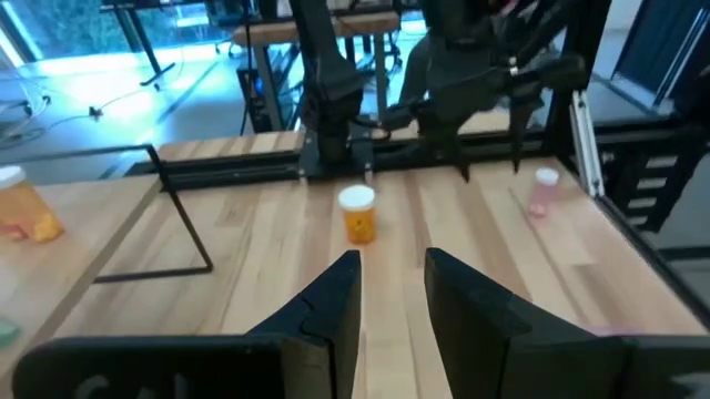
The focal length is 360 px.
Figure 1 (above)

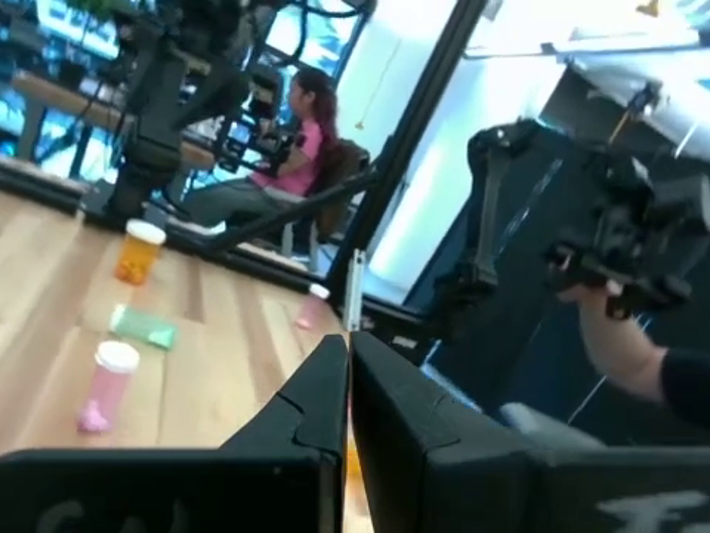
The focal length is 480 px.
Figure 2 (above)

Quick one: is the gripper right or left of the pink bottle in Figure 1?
left
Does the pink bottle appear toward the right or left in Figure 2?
left
